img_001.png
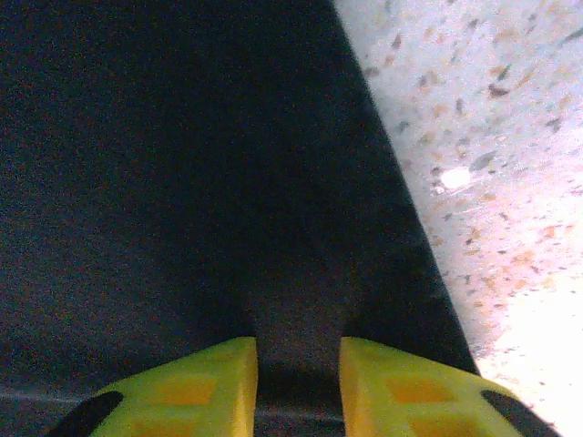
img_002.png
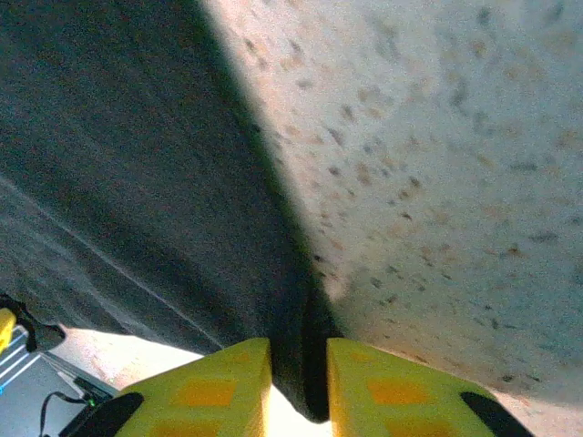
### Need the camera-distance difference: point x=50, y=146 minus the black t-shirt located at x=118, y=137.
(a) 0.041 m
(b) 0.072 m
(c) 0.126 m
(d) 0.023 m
d

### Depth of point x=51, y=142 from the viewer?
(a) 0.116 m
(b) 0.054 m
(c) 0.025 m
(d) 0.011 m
a

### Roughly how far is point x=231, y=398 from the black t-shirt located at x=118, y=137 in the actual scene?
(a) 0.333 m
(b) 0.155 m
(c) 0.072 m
c

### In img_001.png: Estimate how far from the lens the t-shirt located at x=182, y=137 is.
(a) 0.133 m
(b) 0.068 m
b

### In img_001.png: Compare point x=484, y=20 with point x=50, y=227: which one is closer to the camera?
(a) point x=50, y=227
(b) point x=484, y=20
b

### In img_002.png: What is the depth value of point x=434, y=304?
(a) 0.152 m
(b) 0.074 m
b

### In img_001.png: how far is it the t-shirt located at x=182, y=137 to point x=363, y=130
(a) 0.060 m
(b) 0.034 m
b

